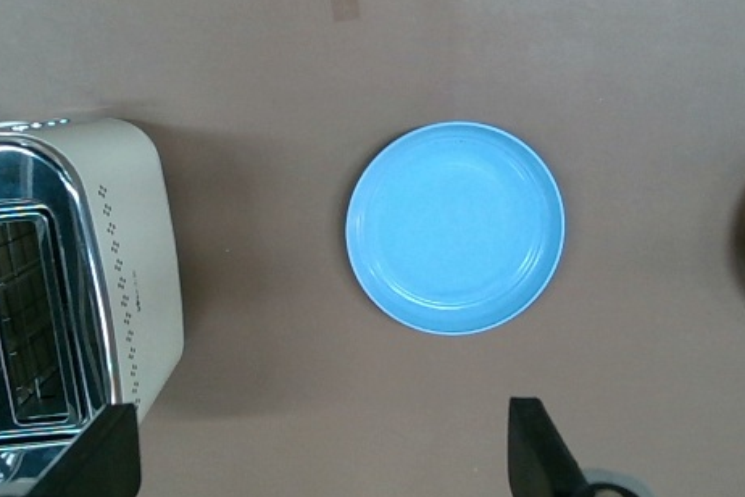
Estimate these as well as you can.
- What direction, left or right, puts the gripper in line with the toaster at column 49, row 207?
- Left
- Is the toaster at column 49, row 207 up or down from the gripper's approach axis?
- Up
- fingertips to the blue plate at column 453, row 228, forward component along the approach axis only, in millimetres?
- 415 millimetres
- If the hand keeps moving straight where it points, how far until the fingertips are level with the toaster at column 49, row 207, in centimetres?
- 23.0 centimetres
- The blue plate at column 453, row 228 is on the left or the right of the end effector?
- Right
